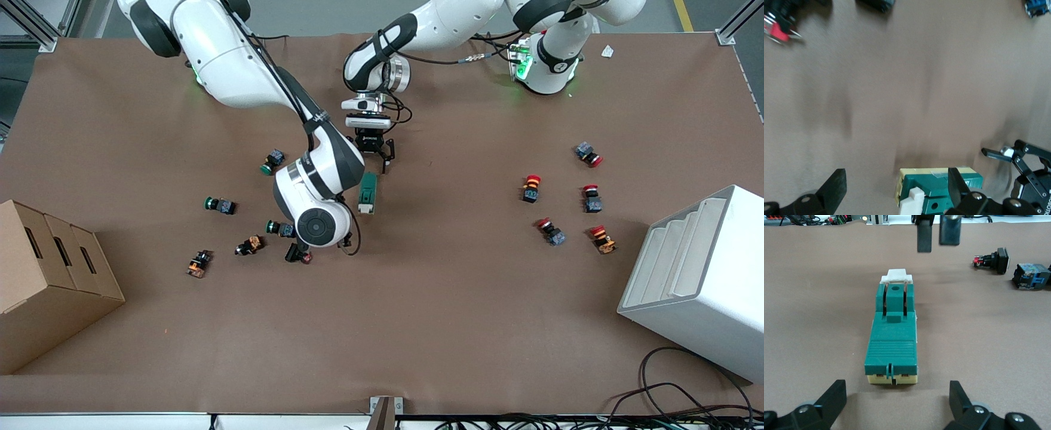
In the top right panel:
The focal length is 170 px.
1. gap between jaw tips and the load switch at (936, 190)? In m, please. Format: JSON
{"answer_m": 0.06}
